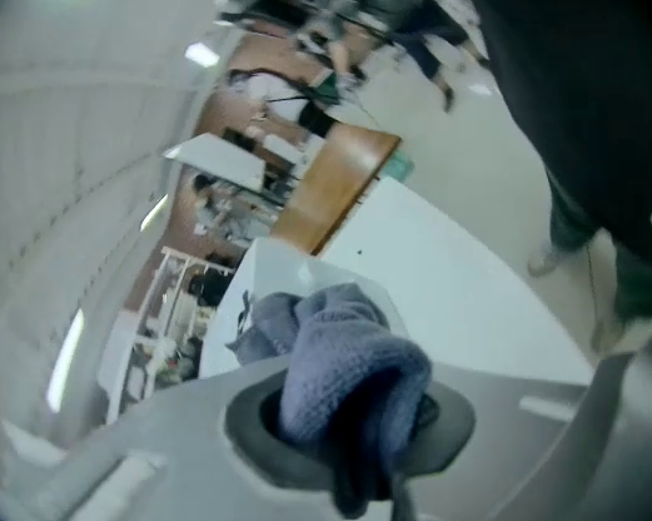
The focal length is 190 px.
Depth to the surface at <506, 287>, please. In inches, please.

7.5

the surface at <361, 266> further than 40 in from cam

No.

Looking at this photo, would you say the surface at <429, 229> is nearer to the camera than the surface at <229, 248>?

Yes.

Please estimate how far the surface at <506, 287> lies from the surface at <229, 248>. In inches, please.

231.8

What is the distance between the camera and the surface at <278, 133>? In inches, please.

140.7

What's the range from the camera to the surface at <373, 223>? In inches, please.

17.6

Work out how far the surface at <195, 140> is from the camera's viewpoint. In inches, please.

61.9

